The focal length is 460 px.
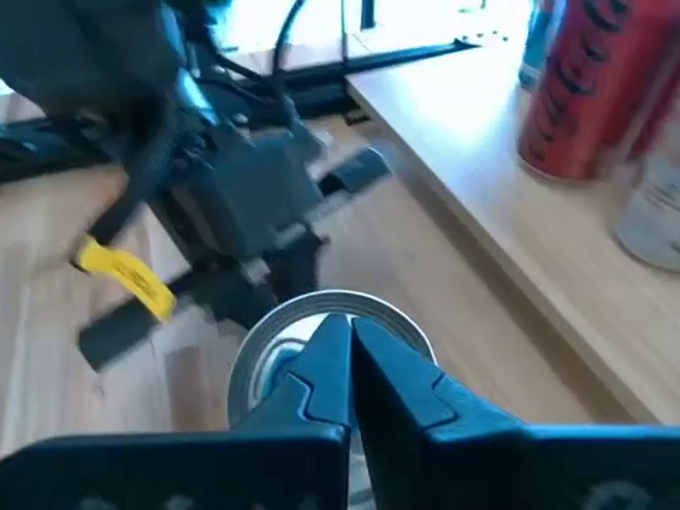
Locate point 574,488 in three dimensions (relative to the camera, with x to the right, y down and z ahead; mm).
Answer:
(18, 18, 36)

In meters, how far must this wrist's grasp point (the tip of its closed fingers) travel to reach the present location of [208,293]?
0.12

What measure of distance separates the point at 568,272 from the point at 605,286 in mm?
18

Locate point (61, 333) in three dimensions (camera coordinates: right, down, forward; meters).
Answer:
(-0.164, 0.046, 0.259)

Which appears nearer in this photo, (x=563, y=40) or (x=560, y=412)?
(x=560, y=412)

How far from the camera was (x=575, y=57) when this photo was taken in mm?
256

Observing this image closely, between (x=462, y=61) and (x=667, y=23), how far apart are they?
17.7 cm

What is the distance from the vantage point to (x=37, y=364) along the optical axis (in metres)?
0.24

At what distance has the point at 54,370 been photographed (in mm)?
244

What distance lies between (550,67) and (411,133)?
0.299ft

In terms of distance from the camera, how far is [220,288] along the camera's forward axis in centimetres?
20.8

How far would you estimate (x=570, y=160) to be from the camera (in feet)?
0.94

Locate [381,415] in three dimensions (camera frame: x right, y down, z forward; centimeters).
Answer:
(0.7, 2.6, 7.4)

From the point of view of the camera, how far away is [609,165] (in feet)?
0.94

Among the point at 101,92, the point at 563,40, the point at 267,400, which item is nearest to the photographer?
the point at 267,400

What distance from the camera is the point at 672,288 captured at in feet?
0.76

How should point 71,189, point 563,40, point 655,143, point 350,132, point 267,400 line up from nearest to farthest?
1. point 267,400
2. point 655,143
3. point 563,40
4. point 71,189
5. point 350,132

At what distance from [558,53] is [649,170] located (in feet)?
0.28

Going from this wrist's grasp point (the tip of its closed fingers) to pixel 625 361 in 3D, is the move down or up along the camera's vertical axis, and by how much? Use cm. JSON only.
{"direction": "down", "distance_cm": 2.8}

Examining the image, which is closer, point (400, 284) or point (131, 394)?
point (131, 394)

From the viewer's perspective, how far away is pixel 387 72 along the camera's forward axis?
0.38 m

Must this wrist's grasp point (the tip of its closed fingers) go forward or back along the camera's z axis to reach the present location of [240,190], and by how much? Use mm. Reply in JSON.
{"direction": "forward", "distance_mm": 60}

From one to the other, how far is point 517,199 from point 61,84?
0.24 metres

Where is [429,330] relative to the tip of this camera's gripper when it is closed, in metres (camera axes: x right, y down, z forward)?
(0.047, 0.025, 0.157)

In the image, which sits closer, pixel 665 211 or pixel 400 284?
pixel 665 211

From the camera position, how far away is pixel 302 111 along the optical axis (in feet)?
1.33

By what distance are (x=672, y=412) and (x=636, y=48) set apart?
17.8cm
